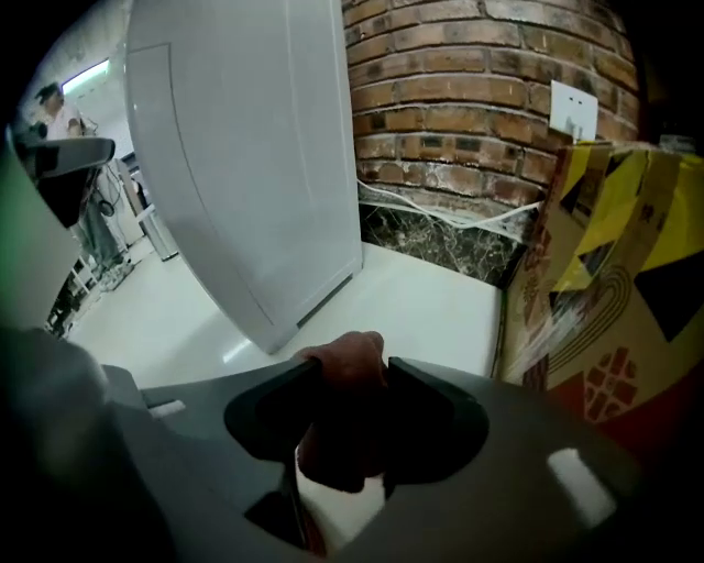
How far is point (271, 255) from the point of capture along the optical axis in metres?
0.199

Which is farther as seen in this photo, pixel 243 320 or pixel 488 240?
pixel 488 240

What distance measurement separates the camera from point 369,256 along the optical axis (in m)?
0.446

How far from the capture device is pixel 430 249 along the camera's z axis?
375 millimetres

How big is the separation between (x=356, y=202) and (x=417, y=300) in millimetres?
224

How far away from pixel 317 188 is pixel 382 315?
240 millimetres

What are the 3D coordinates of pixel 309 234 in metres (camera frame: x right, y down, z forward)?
(-0.066, -0.065, 0.237)

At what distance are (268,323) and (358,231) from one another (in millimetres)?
234

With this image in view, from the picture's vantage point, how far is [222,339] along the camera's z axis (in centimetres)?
27.9

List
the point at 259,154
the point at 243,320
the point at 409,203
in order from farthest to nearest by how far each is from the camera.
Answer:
the point at 409,203
the point at 243,320
the point at 259,154

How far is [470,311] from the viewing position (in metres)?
0.280

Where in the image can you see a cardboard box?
(616, 287)

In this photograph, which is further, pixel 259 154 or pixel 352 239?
pixel 352 239

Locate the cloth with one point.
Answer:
(339, 434)

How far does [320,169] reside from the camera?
0.672 ft

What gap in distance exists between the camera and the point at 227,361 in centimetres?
24.6

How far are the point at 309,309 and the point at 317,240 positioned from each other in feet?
0.421

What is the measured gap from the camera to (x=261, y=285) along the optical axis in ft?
0.662

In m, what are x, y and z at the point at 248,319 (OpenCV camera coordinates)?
(-0.144, 0.056, 0.201)

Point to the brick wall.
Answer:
(462, 100)
